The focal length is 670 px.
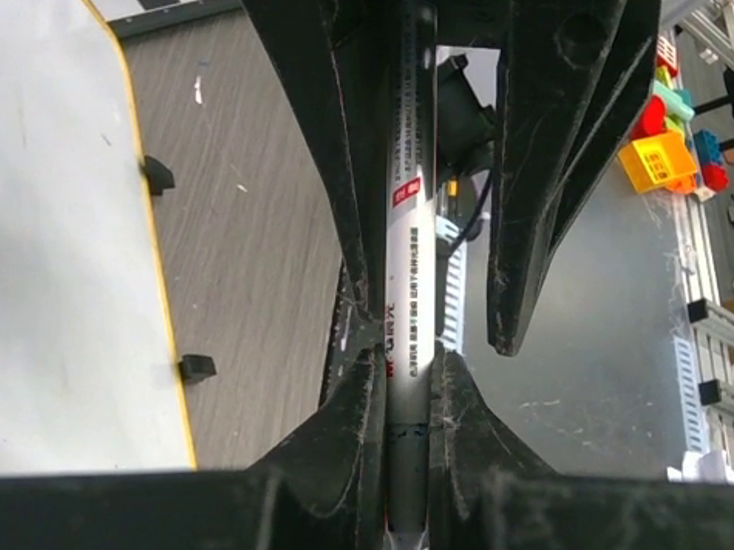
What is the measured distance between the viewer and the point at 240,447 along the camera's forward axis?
45.8cm

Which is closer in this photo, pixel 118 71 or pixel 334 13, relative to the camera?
pixel 334 13

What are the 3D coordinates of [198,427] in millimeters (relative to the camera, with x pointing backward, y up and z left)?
(-448, -101, 110)

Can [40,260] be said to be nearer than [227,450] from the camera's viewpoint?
Yes

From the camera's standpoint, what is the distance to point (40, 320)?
0.29 m

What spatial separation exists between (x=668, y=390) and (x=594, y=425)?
6.28 inches

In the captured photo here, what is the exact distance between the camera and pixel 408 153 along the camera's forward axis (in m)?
0.14

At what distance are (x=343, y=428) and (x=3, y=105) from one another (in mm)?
285

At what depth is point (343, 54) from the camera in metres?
0.13

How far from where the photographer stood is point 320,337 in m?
0.53

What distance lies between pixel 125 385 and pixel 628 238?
67.4 centimetres

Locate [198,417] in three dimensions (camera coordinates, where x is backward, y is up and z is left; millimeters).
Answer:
(-450, -95, 111)

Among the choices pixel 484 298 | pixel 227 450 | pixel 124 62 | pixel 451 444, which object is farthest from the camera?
pixel 484 298

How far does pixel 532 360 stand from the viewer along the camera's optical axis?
648 millimetres

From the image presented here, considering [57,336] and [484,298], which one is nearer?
[57,336]

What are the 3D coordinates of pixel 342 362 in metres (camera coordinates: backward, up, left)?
(-0.529, -0.069, 0.018)

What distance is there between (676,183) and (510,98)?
3.041ft

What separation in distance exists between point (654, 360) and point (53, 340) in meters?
0.68

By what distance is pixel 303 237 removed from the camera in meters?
0.56

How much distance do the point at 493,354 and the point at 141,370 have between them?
1.126 ft

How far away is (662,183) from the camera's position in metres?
0.90

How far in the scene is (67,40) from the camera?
39.9cm

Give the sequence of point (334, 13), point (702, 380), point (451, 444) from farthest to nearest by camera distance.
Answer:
point (702, 380), point (334, 13), point (451, 444)
